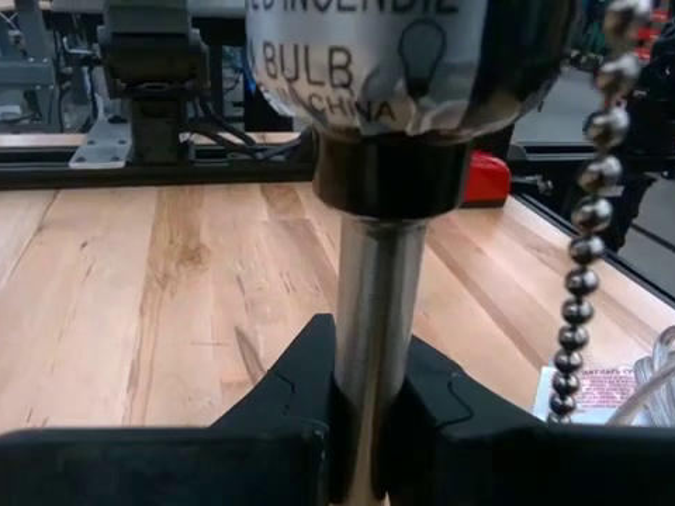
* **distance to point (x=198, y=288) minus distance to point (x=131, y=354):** 5.7 centimeters
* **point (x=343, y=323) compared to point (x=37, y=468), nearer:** Point (x=37, y=468)
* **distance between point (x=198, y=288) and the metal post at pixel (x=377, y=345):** 25.5 centimeters
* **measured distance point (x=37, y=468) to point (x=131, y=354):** 23.3 centimeters
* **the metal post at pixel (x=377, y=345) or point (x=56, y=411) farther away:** Point (x=56, y=411)
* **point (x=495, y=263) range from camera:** 36.4 centimeters
